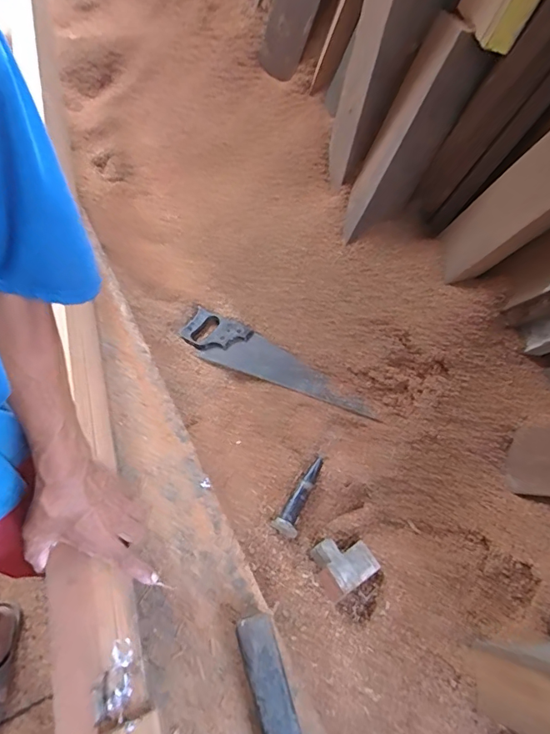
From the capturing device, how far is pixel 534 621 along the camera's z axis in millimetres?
669

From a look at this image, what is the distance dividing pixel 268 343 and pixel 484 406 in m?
0.430

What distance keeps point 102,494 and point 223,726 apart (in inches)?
11.28

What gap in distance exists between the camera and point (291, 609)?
751 mm

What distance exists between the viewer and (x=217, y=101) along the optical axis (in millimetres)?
1167

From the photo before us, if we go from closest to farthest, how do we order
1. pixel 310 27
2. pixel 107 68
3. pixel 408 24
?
pixel 408 24, pixel 310 27, pixel 107 68

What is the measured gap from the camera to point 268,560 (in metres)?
0.791

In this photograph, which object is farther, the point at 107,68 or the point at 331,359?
the point at 107,68

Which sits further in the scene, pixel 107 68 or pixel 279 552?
pixel 107 68

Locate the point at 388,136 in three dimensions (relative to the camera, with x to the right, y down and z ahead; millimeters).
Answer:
(200, -405, 822)

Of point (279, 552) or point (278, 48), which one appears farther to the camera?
point (278, 48)

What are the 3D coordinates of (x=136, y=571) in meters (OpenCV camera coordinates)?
(-0.152, 0.224, 0.512)

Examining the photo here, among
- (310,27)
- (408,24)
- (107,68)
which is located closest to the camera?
(408,24)

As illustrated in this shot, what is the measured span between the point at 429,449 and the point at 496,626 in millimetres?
282

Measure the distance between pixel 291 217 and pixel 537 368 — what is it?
572mm

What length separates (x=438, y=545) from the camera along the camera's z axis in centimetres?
81.7

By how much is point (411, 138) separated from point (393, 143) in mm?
71

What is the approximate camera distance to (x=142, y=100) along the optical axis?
136.5 centimetres

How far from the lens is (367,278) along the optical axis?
2.967ft

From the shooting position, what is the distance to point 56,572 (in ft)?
1.582

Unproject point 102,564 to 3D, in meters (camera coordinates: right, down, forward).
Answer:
(-0.179, 0.205, 0.487)

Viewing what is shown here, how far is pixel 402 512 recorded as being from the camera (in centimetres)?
85.0

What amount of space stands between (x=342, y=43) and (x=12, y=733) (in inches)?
59.36
